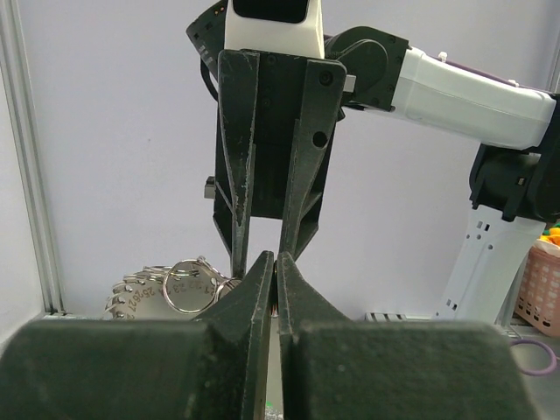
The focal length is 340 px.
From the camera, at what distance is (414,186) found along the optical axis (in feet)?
2.319

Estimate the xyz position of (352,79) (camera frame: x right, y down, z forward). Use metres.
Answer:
(0.053, -0.102, 0.256)

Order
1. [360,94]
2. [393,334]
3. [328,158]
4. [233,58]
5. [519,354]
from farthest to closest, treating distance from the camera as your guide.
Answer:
[519,354] > [360,94] > [328,158] > [233,58] > [393,334]

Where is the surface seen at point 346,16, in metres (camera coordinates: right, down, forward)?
(0.119, -0.363, 0.616)

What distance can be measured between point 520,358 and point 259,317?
0.776 metres

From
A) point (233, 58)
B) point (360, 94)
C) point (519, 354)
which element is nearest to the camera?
point (233, 58)

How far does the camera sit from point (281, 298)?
93mm

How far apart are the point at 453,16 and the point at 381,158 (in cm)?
28.2

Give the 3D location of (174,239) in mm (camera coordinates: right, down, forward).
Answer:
(-239, 55, 758)

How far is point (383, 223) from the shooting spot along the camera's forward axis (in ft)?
2.399

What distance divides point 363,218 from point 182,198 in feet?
1.282

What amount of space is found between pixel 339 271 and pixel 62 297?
661 millimetres

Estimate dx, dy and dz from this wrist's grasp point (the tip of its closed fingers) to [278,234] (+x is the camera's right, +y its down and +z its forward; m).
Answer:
(-0.004, 0.024, 0.599)

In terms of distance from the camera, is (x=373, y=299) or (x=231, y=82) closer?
(x=231, y=82)

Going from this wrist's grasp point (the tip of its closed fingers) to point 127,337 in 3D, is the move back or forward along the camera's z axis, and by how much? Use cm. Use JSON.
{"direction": "back", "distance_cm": 11.6}

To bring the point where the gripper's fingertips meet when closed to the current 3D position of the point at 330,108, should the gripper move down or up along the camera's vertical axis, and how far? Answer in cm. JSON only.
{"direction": "up", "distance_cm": 7.5}

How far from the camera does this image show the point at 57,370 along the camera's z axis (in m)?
0.031

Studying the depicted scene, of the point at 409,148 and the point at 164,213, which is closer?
the point at 409,148

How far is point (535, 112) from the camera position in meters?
0.325

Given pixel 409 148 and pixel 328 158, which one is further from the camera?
pixel 409 148

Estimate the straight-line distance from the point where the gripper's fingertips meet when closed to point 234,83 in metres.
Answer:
0.092

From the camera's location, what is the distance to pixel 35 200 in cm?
72.3

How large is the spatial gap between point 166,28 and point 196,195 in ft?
1.067

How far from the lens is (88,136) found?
69.8cm

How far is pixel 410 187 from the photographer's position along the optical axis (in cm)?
70.7

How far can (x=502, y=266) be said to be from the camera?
380 millimetres

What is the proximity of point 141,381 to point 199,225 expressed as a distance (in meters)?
0.735
